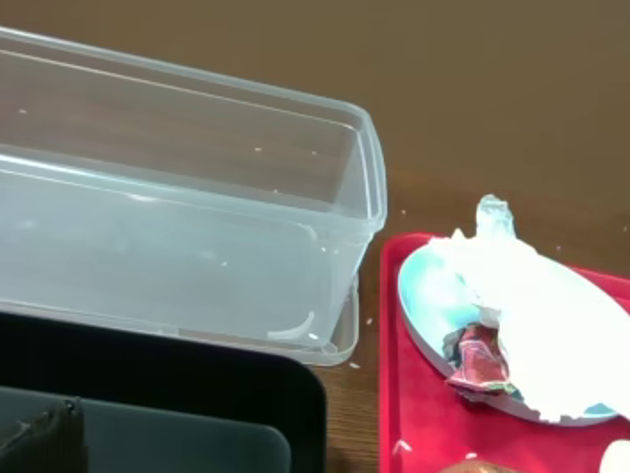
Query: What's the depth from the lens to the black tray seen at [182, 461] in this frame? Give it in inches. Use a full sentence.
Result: In this image, the depth of the black tray seen at [182, 461] is roughly 11.0 inches.
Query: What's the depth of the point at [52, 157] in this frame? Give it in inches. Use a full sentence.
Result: In this image, the depth of the point at [52, 157] is roughly 18.7 inches.
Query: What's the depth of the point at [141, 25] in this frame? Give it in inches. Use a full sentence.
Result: In this image, the depth of the point at [141, 25] is roughly 22.5 inches.
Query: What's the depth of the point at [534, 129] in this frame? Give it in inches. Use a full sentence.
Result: In this image, the depth of the point at [534, 129] is roughly 23.6 inches.
